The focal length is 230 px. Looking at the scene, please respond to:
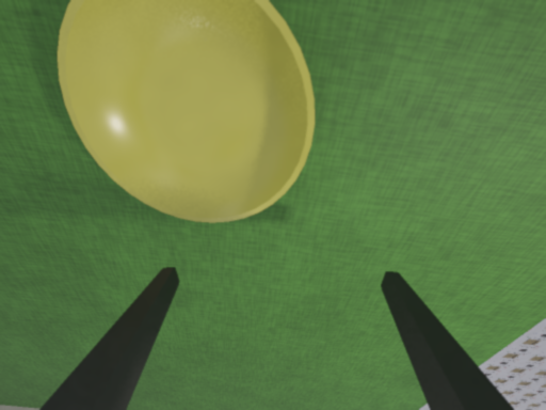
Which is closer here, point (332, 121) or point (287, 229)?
point (332, 121)

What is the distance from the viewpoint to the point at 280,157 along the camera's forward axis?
124mm

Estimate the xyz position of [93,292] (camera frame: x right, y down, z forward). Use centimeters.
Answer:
(-17.4, 8.4, 22.2)

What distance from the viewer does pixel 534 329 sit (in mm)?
1731

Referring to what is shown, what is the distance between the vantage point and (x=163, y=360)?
0.976 ft

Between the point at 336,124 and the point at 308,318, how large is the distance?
0.190 meters

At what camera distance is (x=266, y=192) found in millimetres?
130

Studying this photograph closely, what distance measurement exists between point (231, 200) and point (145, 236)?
3.53 inches

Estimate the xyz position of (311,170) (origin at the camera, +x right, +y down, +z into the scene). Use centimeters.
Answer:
(2.4, -2.1, 14.2)

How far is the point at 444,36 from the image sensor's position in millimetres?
104

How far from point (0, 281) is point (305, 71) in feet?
1.070

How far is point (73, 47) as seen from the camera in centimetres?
9.2

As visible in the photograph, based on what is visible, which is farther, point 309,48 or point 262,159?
point 262,159

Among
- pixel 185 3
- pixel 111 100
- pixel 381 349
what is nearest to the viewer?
pixel 185 3

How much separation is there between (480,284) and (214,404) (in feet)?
1.375

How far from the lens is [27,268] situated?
0.207 metres

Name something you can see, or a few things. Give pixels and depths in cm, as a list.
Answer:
- bowl (189, 100): 12.0 cm

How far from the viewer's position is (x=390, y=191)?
0.486 feet
